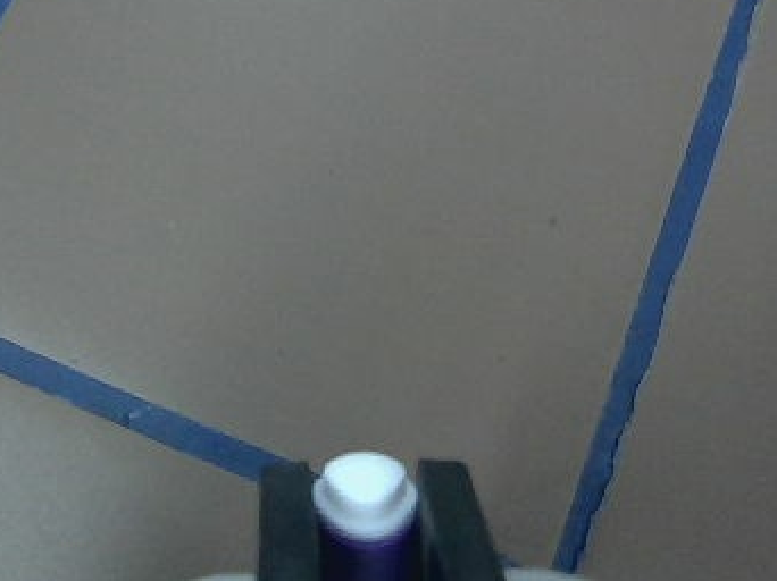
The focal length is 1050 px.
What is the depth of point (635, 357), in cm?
33.9
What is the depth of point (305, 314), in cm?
33.9
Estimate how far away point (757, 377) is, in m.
0.34
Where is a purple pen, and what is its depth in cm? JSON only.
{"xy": [362, 489], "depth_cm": 14.6}
